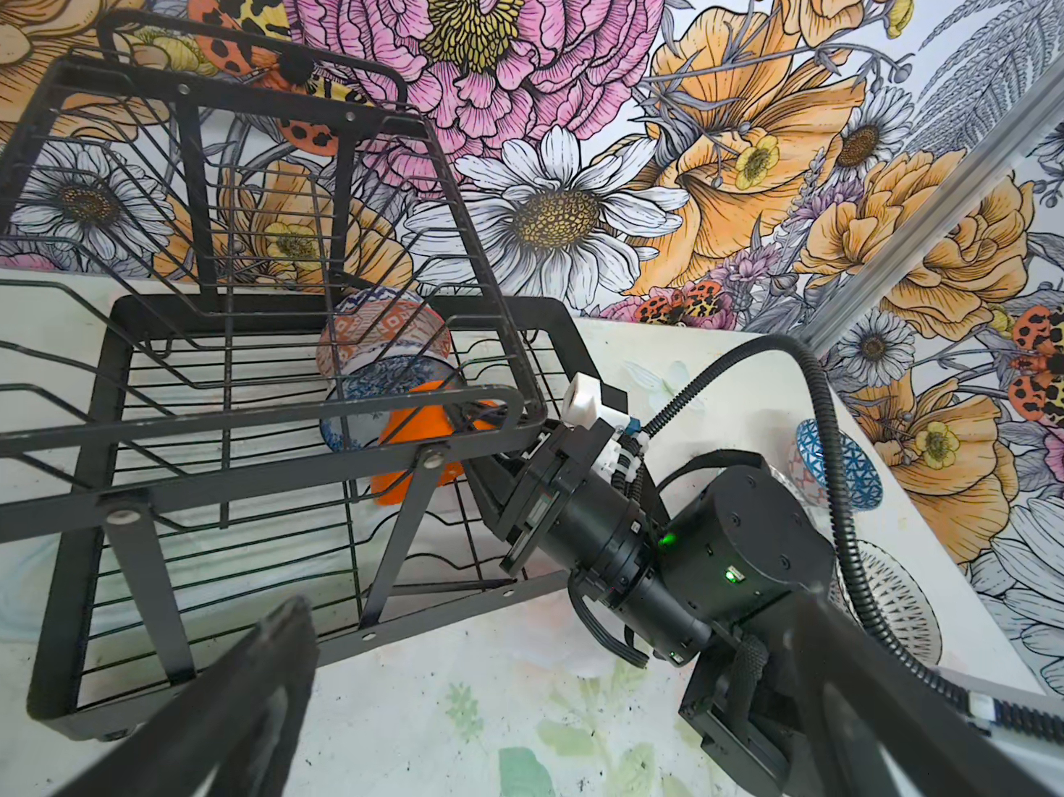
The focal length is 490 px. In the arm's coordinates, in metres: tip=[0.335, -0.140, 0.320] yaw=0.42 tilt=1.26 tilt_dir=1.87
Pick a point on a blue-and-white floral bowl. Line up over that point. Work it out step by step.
Blue-and-white floral bowl: pixel (389, 375)
Where the gripper would land: (388, 785)
Gap right in the picture ≈ -0.061 m
Gap up in the picture ≈ 0.223 m
Picture right, in the arm's axes = (cos(yaw), sin(yaw)) = (cos(0.42), sin(0.42)) = (0.913, 0.408)
Picture up, in the arm's axes = (-sin(yaw), cos(yaw)) = (-0.408, 0.913)
Move = gap right · picture right + gap up · picture up = -0.061 · (0.913, 0.408) + 0.223 · (-0.408, 0.913) = (-0.147, 0.179) m
New position = tip + move = (0.335, -0.140) + (-0.147, 0.179) = (0.188, 0.039) m
Distance to move = √((-0.147)² + 0.179²) = 0.232 m
Already lined up (within 0.02 m)? 0.232 ≥ 0.02, so no
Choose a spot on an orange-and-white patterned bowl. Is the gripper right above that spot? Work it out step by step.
Orange-and-white patterned bowl: pixel (381, 329)
Where the gripper would land: (388, 785)
Gap right in the picture ≈ -0.077 m
Gap up in the picture ≈ 0.262 m
Picture right, in the arm's axes = (cos(yaw), sin(yaw)) = (cos(0.42), sin(0.42)) = (0.913, 0.408)
Picture up, in the arm's axes = (-sin(yaw), cos(yaw)) = (-0.408, 0.913)
Move = gap right · picture right + gap up · picture up = -0.077 · (0.913, 0.408) + 0.262 · (-0.408, 0.913) = (-0.177, 0.208) m
New position = tip + move = (0.335, -0.140) + (-0.177, 0.208) = (0.158, 0.068) m
Distance to move = √((-0.177)² + 0.208²) = 0.273 m
Lined up (within 0.02 m)? 0.273 ≥ 0.02, so no
